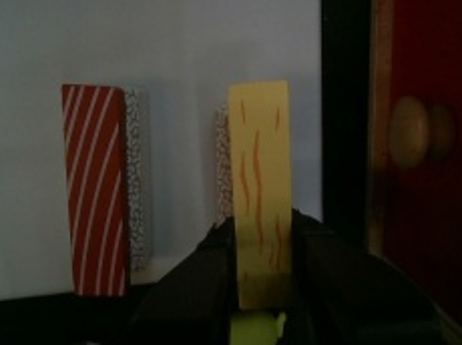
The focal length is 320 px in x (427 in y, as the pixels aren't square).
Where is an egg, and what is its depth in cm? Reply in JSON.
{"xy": [258, 157], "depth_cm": 13.4}
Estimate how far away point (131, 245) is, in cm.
16.3
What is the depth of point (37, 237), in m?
0.181
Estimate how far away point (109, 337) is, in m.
0.193
